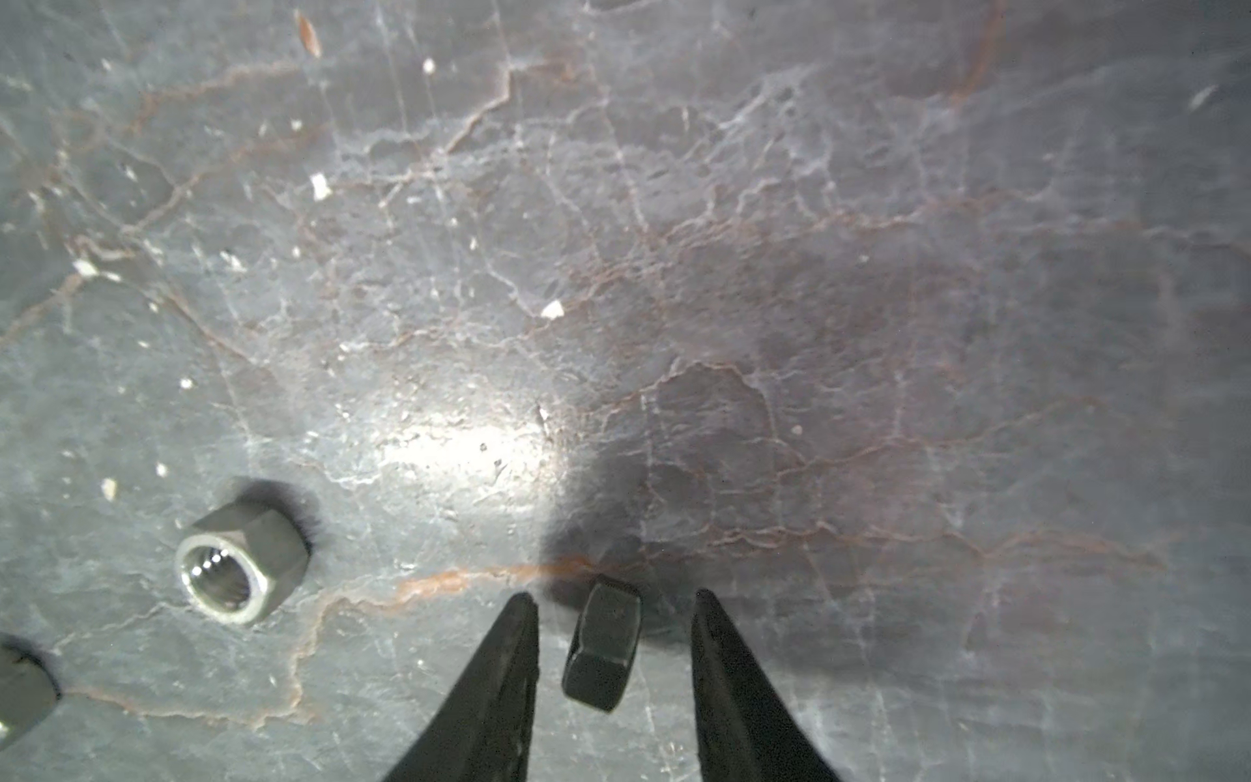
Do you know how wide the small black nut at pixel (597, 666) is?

Approx. 0.013 m

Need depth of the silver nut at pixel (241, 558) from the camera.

Approx. 0.098 m

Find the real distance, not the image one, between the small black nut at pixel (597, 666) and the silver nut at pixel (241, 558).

Approx. 0.083 m

